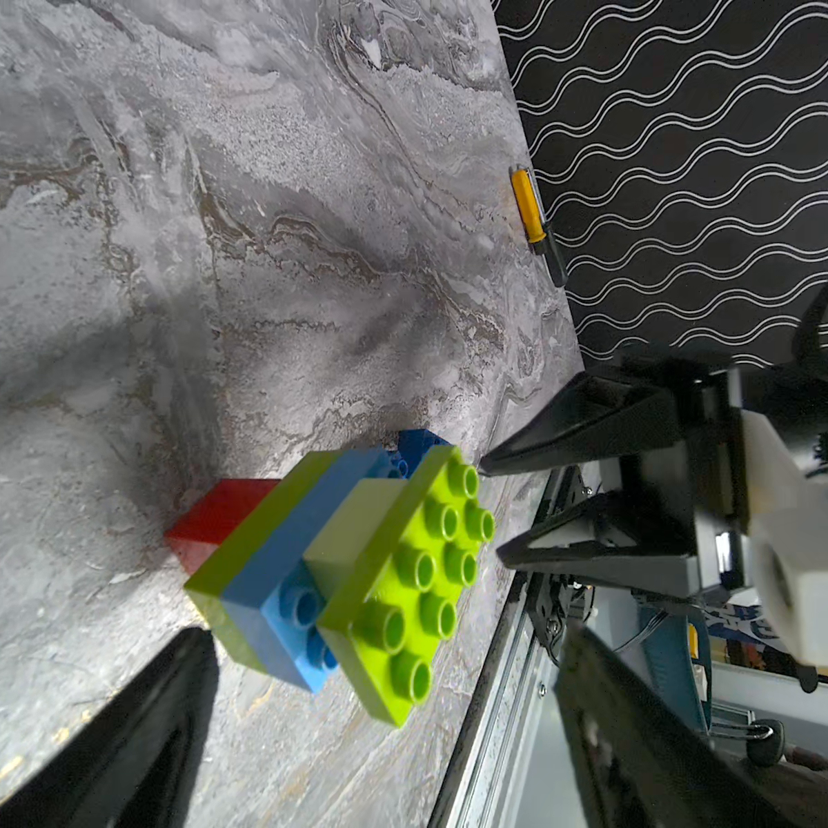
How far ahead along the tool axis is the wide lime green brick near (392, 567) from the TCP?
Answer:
Approximately 2.0 centimetres.
